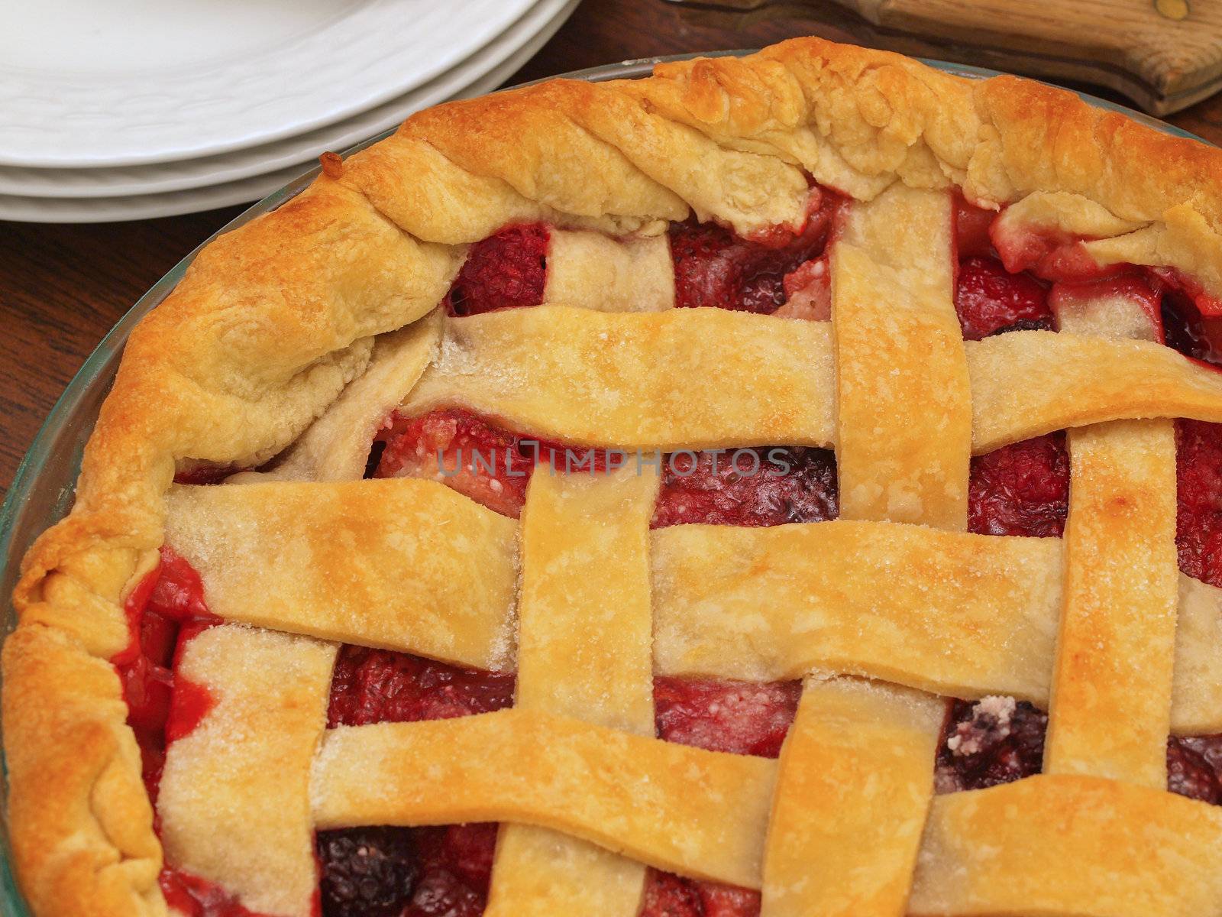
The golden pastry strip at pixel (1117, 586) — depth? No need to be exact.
Approximately 29 centimetres.
